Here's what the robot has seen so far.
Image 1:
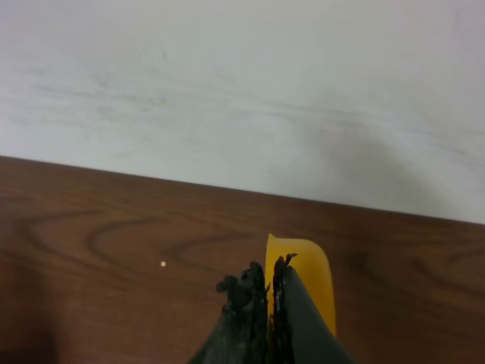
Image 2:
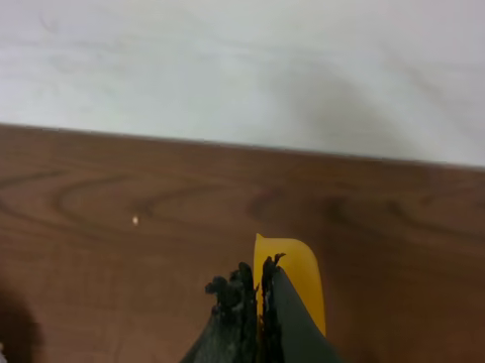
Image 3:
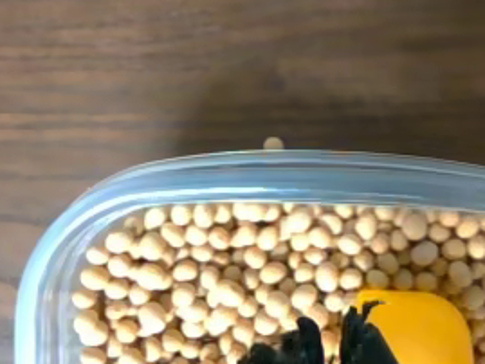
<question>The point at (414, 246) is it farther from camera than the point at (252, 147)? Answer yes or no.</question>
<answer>no</answer>
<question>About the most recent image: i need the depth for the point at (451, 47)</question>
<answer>20.2 cm</answer>
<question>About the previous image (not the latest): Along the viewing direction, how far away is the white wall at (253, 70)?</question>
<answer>33.4 cm</answer>
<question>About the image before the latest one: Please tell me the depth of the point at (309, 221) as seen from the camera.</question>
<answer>38.4 cm</answer>
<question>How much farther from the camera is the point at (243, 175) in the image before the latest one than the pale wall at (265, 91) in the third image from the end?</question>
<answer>9.0 cm</answer>
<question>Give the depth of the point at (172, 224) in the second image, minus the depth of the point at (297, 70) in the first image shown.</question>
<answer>8.0 cm</answer>
